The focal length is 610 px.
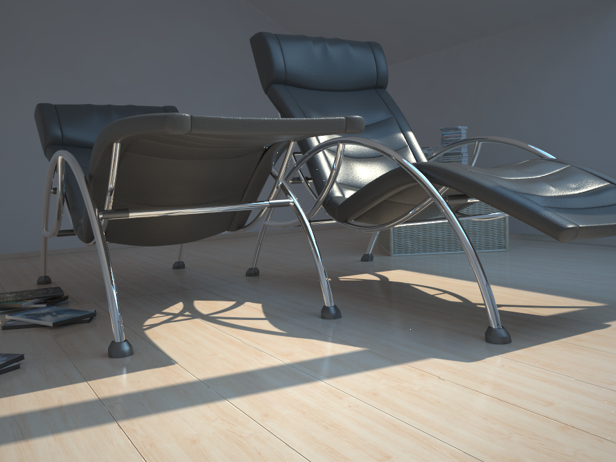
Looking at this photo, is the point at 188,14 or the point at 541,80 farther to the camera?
the point at 188,14

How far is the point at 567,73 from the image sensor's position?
4.07 meters

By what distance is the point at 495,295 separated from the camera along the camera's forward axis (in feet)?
8.25

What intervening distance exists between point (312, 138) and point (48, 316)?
1358 mm

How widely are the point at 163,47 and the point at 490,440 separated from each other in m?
4.71

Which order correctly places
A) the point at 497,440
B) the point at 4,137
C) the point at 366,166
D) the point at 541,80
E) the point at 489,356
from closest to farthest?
the point at 497,440 → the point at 489,356 → the point at 366,166 → the point at 541,80 → the point at 4,137

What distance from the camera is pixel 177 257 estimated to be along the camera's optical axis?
12.1 ft

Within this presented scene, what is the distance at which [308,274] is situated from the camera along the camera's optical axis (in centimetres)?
327

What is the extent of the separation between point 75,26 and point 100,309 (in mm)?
3098

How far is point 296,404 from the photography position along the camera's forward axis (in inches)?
54.7

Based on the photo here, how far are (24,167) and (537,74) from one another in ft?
12.5

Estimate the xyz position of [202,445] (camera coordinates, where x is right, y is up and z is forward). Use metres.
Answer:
(-0.21, -0.42, 1.20)

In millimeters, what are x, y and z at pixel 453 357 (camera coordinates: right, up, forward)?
(403, -350, 1700)

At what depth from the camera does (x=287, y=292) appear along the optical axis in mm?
2775

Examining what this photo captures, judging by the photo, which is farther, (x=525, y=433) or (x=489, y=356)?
(x=489, y=356)

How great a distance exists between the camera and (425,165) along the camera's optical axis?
211cm

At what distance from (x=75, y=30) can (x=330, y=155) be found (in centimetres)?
300

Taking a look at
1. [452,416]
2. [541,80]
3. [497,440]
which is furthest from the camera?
[541,80]

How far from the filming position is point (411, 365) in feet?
5.39

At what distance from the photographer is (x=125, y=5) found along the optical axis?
4992 millimetres

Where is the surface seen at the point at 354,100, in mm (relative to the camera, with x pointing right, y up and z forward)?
(242, 679, 3217)

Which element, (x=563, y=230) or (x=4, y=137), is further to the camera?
(x=4, y=137)

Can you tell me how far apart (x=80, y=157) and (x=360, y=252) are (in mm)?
1918
